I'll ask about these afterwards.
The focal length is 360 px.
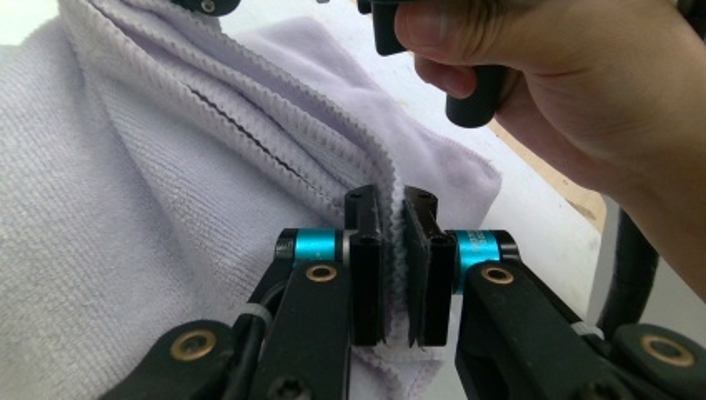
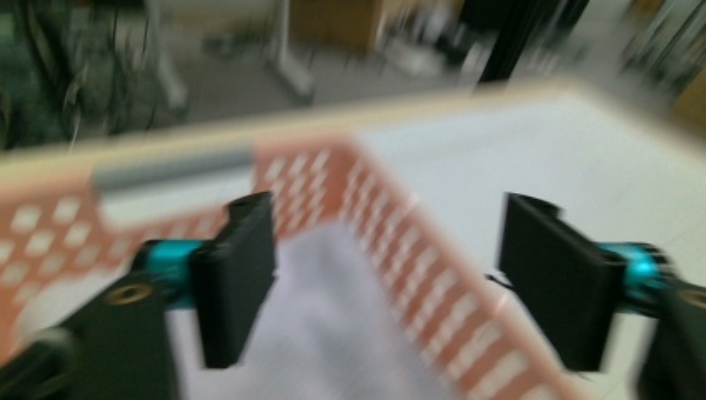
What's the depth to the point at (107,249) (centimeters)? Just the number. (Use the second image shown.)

22.7

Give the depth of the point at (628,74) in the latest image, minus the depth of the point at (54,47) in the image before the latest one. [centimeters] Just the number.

302.6

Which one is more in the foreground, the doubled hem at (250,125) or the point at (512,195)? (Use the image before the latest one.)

doubled hem at (250,125)

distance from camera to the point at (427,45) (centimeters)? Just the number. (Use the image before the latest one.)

11.4

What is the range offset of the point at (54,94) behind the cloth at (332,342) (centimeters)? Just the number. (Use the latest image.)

94.0

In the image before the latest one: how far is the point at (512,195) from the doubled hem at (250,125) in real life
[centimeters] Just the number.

21.5

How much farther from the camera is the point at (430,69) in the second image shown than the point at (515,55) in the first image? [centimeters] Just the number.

225.9

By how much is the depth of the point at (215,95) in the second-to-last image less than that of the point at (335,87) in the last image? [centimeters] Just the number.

185.4

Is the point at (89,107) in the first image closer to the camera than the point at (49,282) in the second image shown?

Yep

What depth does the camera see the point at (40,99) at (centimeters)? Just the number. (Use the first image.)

12.4

